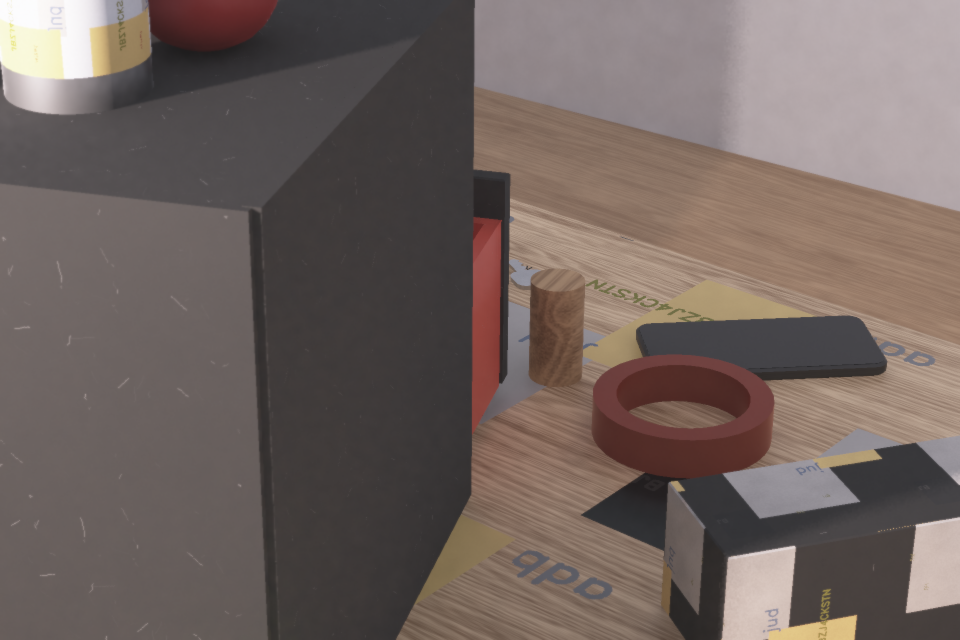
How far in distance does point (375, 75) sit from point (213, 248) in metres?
0.151

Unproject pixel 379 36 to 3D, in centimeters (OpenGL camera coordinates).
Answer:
(-4.4, 12.5, -89.9)

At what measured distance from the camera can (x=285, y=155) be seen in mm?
770

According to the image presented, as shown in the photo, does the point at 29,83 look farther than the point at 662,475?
No

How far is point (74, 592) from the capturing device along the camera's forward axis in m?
0.817

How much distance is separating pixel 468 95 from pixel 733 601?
10.80 inches

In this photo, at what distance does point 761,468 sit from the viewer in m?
0.991

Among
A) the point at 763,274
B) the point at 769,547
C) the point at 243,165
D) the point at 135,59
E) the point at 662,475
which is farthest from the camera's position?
the point at 763,274

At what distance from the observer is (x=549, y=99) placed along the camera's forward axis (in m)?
4.394

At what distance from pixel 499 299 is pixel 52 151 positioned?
1.451 ft

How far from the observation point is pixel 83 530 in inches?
31.57

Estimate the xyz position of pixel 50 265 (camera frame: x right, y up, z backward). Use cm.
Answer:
(-15.8, 2.0, -75.3)

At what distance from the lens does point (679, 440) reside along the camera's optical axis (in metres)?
1.113

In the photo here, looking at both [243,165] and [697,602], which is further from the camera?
[697,602]

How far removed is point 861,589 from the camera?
37.44 inches

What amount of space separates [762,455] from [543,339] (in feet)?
0.493

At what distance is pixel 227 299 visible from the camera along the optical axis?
0.739 meters
